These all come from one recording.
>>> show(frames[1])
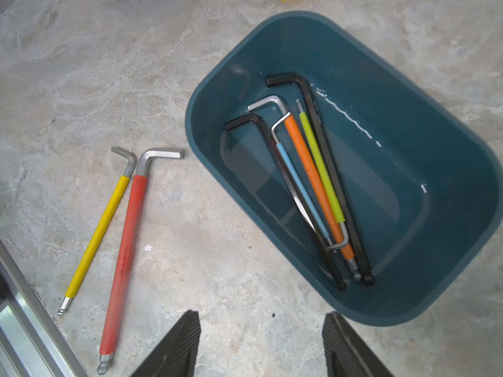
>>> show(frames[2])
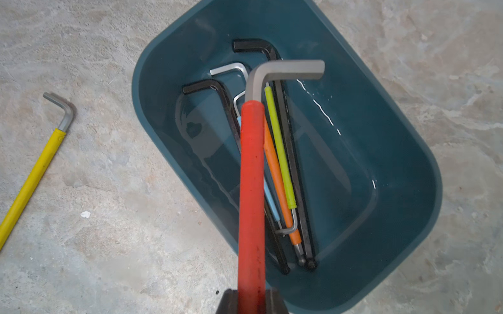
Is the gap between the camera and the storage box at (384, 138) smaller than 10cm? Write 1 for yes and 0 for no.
0
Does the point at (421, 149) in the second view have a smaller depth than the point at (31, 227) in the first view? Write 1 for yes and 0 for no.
1
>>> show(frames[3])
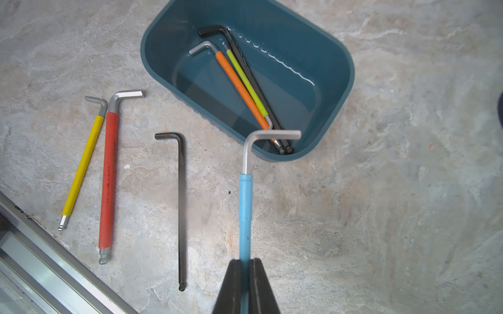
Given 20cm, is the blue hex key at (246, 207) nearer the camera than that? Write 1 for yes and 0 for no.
1
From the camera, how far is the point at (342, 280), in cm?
23.1cm
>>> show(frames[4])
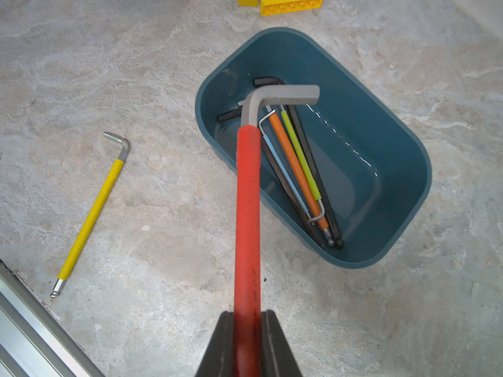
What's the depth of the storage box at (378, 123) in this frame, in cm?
25.8cm
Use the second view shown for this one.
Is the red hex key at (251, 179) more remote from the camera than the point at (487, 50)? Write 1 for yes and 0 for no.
0
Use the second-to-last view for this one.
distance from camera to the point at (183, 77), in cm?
28.3cm
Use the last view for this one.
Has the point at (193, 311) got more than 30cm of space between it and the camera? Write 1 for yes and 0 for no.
0
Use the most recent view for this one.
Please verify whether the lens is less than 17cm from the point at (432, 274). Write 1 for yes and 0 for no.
0
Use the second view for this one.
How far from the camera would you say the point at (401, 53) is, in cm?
26.0cm
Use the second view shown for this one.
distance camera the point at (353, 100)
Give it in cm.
20.5cm
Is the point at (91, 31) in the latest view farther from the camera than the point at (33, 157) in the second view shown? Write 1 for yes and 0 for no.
1
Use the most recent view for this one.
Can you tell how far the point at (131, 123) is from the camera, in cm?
28.4cm
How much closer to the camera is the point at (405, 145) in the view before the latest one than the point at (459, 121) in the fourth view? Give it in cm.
7.4cm
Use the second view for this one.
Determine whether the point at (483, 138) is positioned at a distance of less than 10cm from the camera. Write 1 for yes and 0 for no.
0
